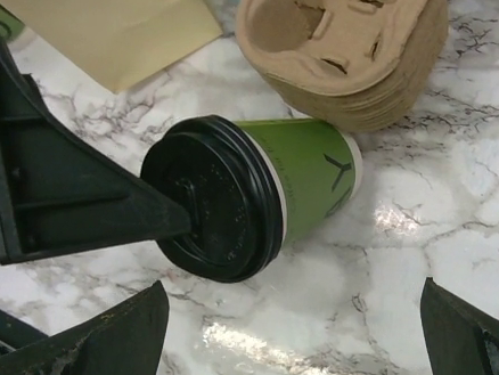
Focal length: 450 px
How far is the brown cup carrier located at column 346, row 38 displaced sideways from the gripper fingers in centimeters?
Right by 3.0 centimetres
Would you need to slide right to line up with the black lid located at column 205, row 165? Answer yes or no.
No
What is the depth gap between the gripper fingertips and the brown cup carrier located at column 346, row 38, along the approach direction only in centimeters?
~19.3 centimetres
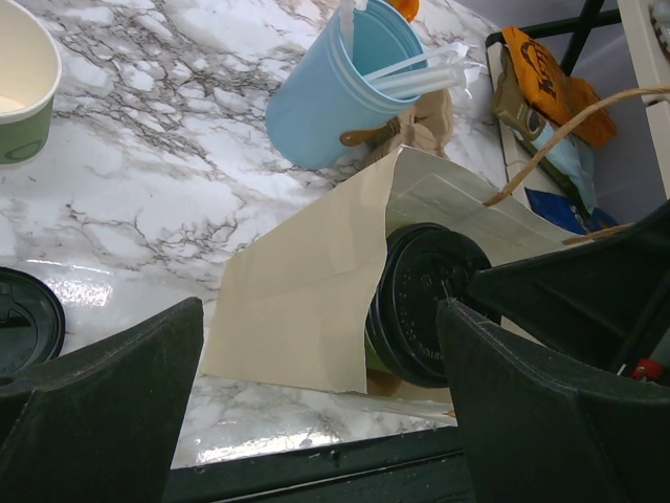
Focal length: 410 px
How far is the dark round lid located at column 31, row 311 displaced sideways from the gripper fingers in centimeters?
Left by 22.6 centimetres
What is the depth gap between the gripper fingertips and the dark round lid located at column 31, row 311, along the approach direction only in centimeters?
~8.4 centimetres
